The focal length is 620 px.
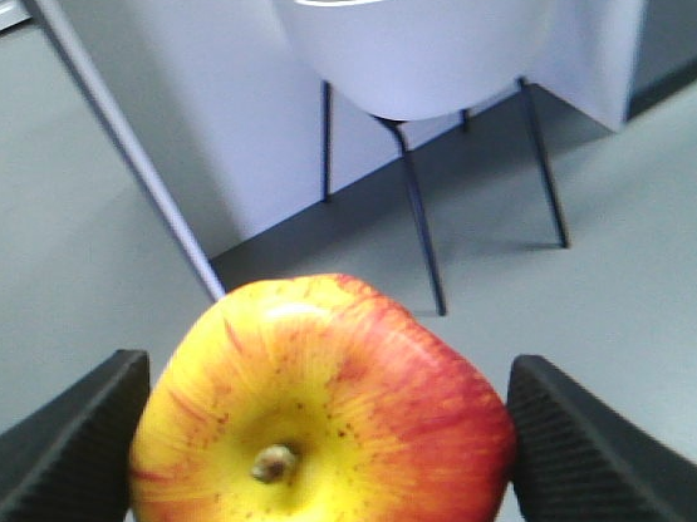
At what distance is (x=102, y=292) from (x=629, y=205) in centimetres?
137.4

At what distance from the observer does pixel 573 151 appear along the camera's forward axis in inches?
66.48

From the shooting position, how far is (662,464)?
0.082m

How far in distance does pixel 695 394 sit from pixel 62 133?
2.040 metres

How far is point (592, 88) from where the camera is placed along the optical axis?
67.78 inches

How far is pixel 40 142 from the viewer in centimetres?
215.0

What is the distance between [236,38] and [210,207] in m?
0.448

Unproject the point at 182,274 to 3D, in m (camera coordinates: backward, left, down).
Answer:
(-1.649, 0.443, 0.035)

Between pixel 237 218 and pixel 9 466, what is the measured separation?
157.7 cm

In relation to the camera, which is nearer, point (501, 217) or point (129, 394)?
point (129, 394)

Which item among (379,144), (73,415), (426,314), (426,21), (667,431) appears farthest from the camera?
(379,144)

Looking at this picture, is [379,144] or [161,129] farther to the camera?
[379,144]

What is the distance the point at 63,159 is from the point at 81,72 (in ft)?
4.339

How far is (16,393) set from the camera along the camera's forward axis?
4.960 ft

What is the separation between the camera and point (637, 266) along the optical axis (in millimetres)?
1429

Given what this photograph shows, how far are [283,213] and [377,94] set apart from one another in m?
0.660

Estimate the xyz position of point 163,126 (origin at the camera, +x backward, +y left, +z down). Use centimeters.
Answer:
(-133.0, 40.1, -29.3)

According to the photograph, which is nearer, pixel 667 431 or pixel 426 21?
pixel 426 21

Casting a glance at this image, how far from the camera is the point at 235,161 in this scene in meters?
1.495

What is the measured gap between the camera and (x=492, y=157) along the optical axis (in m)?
1.729

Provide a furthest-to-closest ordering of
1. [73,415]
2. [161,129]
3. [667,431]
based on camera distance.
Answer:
1. [161,129]
2. [667,431]
3. [73,415]

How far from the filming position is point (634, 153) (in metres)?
1.643

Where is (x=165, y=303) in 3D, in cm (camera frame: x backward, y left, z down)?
(-159.8, 47.4, 10.9)
